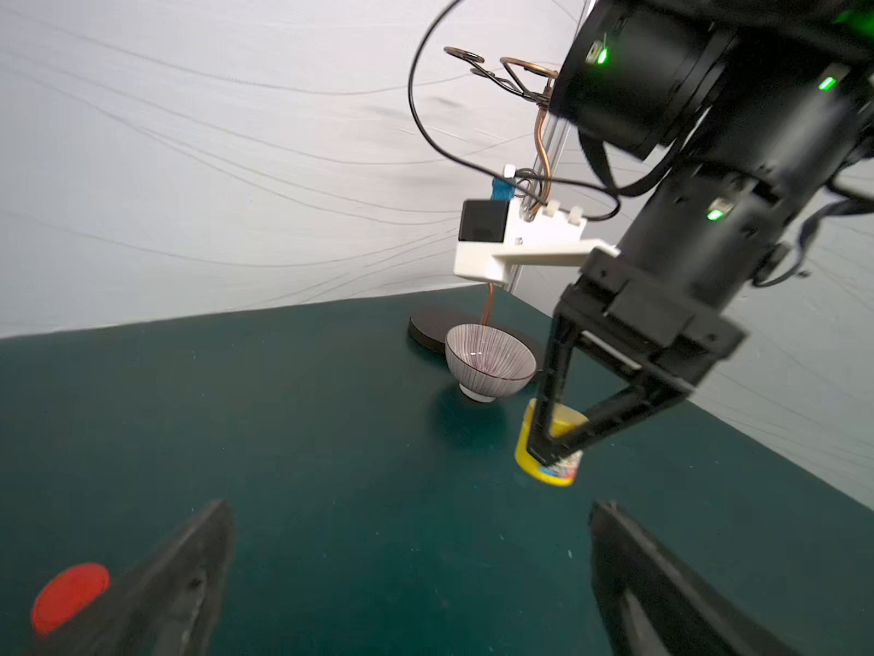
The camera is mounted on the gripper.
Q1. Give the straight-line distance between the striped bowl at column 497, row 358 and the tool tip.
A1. 39.2 centimeters

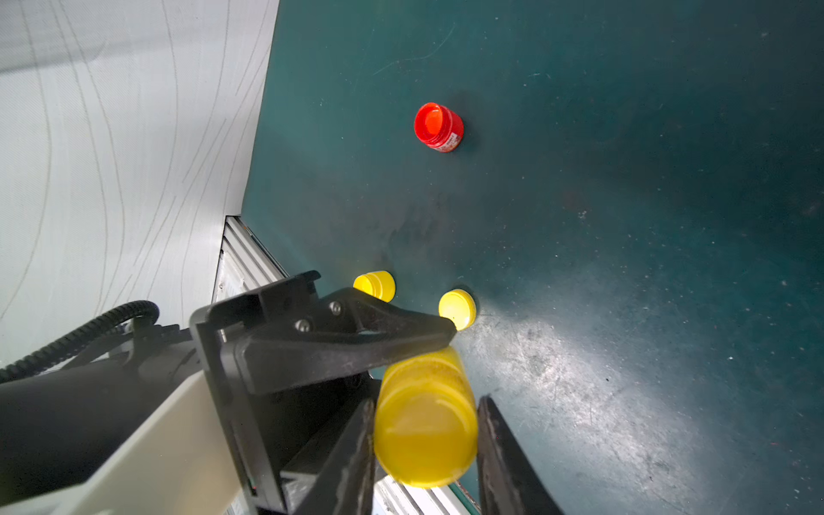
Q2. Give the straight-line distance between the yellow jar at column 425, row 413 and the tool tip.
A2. 1.3 centimeters

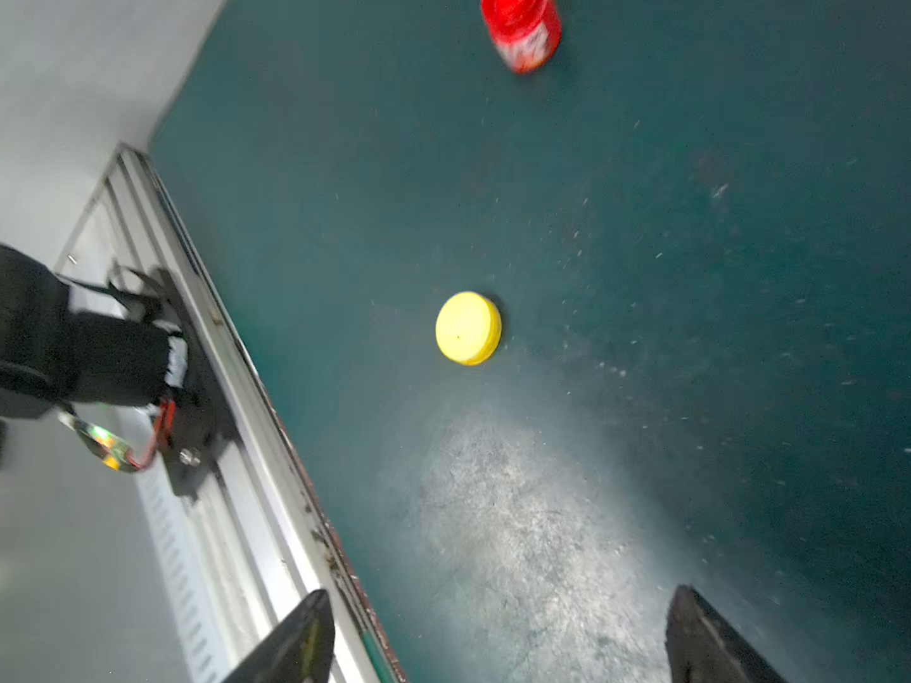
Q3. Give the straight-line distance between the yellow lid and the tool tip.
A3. 14.4 centimeters

